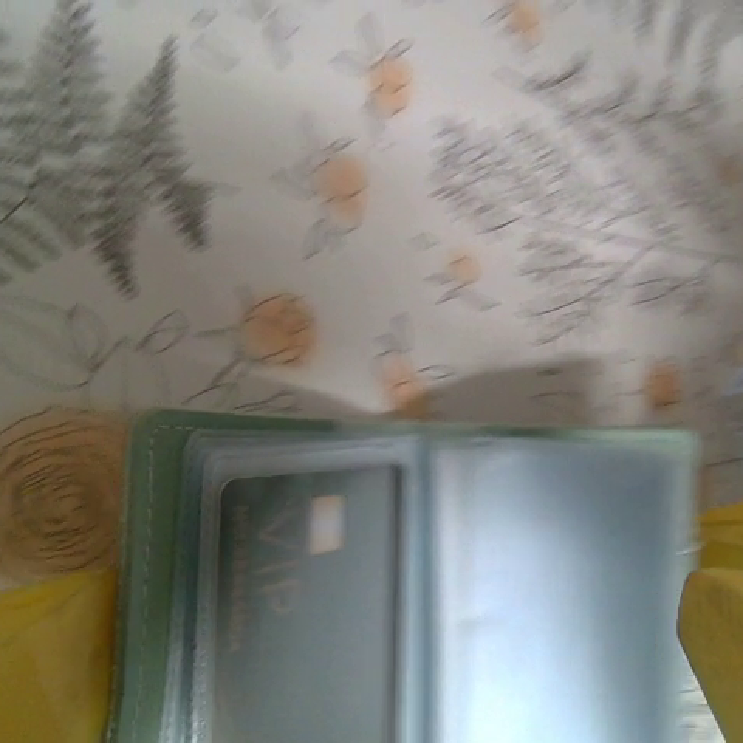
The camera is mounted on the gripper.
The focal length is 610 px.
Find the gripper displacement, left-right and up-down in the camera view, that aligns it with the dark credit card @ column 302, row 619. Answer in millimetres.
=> That's 26 mm to the left and 31 mm down.
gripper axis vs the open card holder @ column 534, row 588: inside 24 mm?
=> No.
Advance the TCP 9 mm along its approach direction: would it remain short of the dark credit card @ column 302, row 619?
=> Yes.
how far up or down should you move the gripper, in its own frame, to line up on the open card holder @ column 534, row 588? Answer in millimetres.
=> In the tool frame, the vertical correction needed to align with the open card holder @ column 534, row 588 is 49 mm down.
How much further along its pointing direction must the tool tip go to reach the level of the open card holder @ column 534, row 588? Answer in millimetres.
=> It's 49 mm.
